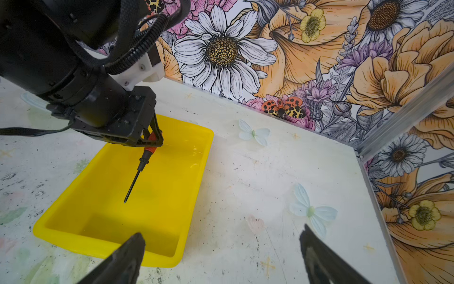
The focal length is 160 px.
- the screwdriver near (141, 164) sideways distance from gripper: 12.8 centimetres to the left
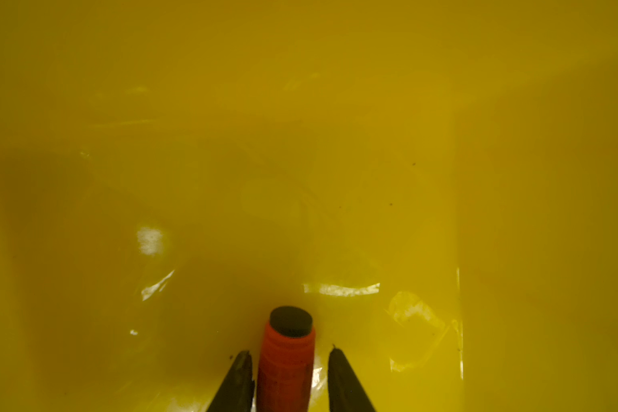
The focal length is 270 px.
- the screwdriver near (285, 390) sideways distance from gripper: 0.2 centimetres to the left
